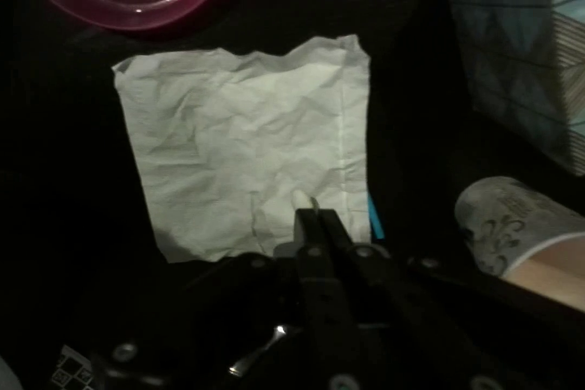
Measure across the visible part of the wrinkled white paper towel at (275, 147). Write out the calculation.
True span ~ 19.9 cm
Endpoints: (136, 161), (365, 139)
Apparent span = sqrt((365 - 136)**2 + (161 - 139)**2) = 230 px
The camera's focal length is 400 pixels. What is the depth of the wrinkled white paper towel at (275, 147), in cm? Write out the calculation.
Distance = focal length * true span / apparent span = 400 * 19.9 / 230 = 34.6 cm
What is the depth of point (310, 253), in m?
0.127
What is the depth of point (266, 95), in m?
0.317
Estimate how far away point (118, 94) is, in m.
0.337
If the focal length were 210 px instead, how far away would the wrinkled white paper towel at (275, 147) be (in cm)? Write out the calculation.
Distance = focal length * true span / apparent span = 210 * 19.9 / 230 = 18.2 cm
